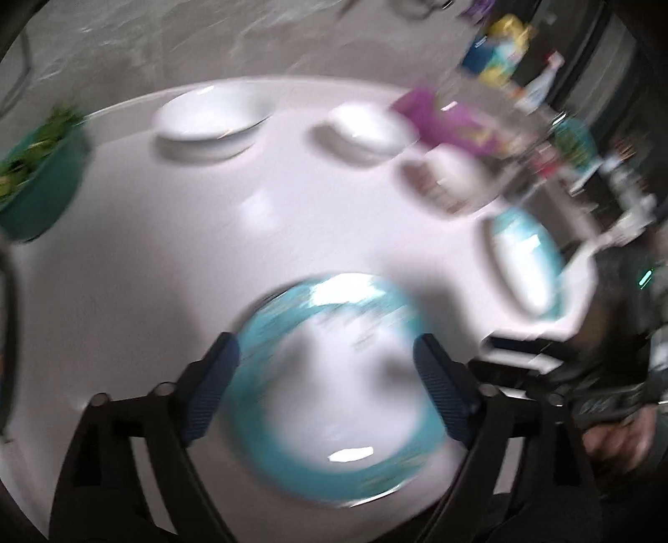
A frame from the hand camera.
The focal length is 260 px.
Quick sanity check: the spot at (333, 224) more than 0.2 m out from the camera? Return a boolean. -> True
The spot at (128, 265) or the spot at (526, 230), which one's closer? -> The spot at (128, 265), it seems.
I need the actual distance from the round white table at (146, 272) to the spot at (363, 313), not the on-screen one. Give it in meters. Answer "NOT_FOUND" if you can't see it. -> Straight line: 0.277 m.
